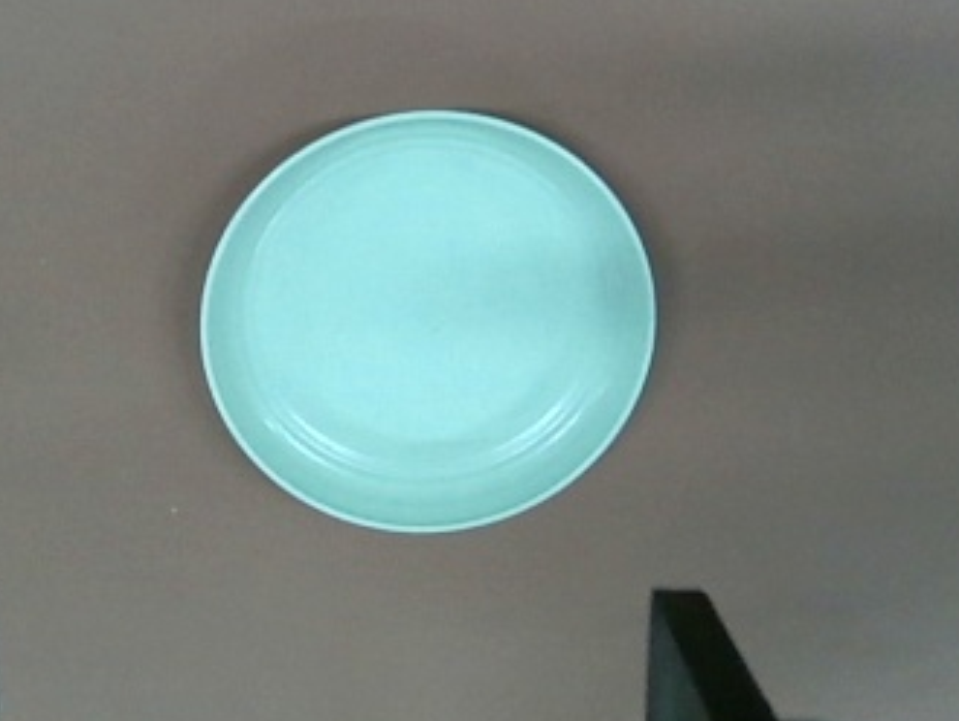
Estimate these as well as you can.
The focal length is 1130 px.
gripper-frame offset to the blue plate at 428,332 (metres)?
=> Right 0.025m, down 0.039m and forward 0.347m
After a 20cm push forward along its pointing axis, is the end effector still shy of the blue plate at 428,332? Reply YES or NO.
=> YES
